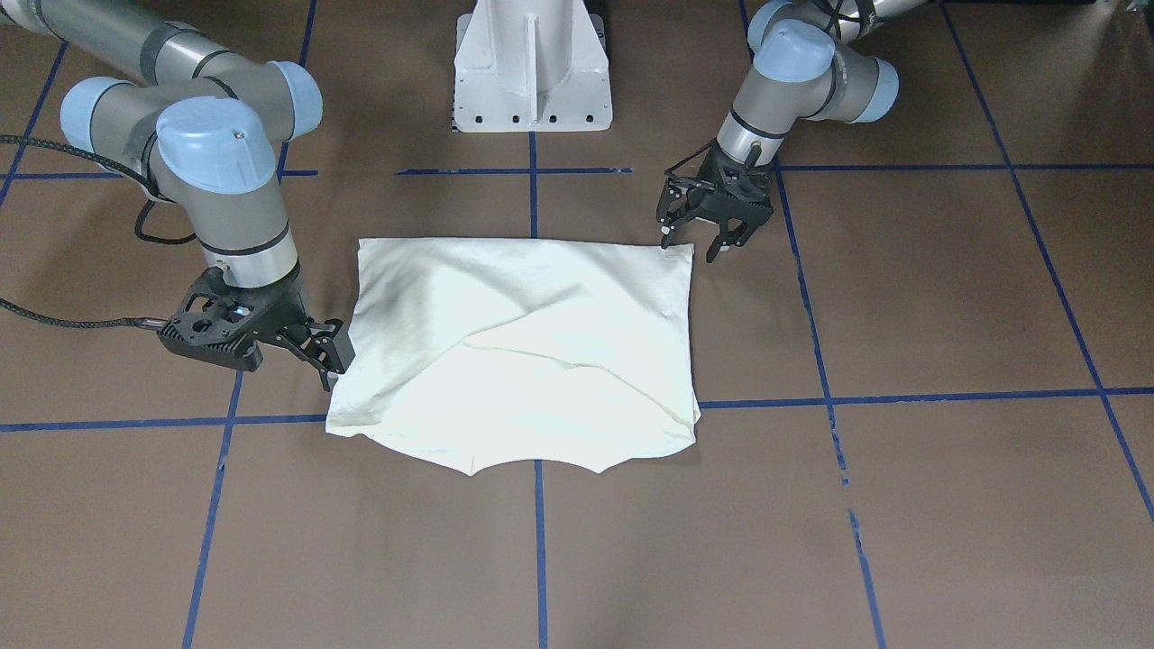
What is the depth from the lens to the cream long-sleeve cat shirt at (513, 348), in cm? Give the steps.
Edges: (513, 237), (513, 460)
True size ≈ 32.3 cm
Size in the image = 460 - 237 = 223 px
Focal length ≈ 620 px
Distance from the camera = focal length · true size / size in the image = 620 · 32.3 / 223 = 89.8 cm
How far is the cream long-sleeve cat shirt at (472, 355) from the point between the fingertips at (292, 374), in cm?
22.1
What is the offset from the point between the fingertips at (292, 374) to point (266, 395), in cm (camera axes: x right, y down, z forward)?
-8.4, 3.5, 10.8
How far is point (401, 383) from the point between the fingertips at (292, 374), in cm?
14.6
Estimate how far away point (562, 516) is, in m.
0.780
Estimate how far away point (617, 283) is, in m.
0.881
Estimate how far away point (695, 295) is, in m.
0.914
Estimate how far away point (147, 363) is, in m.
0.841
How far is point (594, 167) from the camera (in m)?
1.010
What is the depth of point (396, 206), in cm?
96.2
